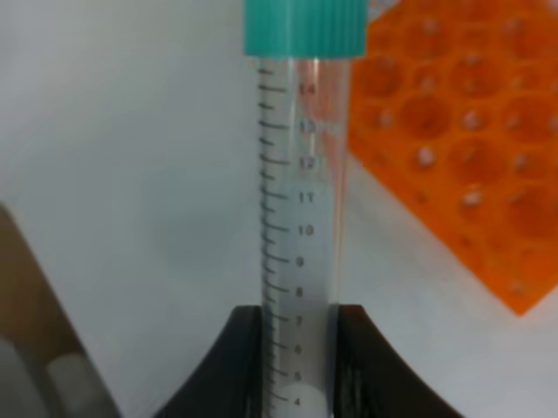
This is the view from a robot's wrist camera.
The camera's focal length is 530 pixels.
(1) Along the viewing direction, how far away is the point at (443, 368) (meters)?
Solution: Looks like 0.285 meters.
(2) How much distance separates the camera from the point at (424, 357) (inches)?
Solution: 11.4 inches, roughly.
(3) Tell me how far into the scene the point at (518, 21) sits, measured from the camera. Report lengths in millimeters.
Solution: The point at (518, 21) sits about 300 millimeters away.
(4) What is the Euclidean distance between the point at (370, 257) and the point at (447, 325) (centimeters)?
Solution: Estimated: 5.8 centimeters.
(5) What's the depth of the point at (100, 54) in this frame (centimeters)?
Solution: The camera is 42.2 centimeters from the point at (100, 54).
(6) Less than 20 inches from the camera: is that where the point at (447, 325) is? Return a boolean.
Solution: true
